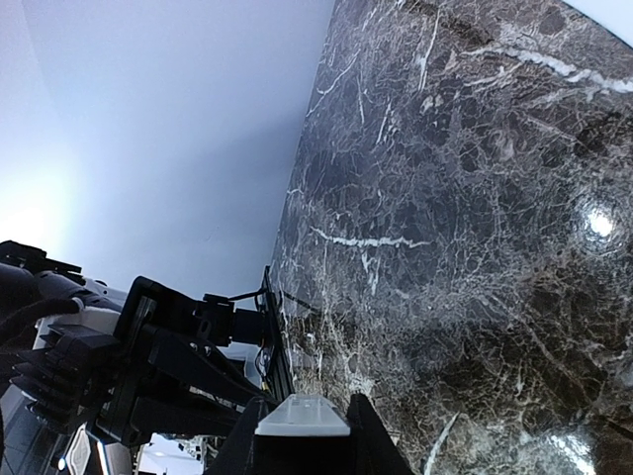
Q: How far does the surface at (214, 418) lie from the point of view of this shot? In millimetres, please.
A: 152
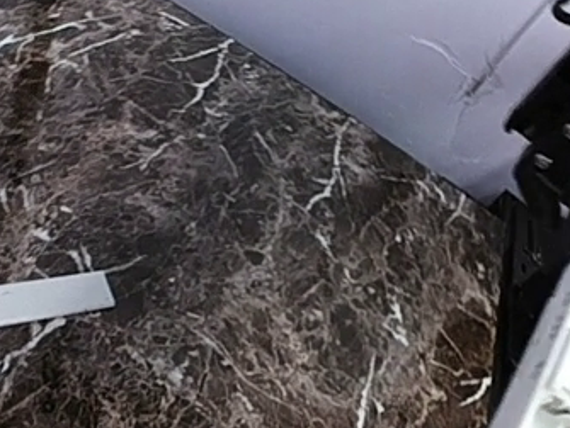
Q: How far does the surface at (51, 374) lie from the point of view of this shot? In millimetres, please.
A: 328
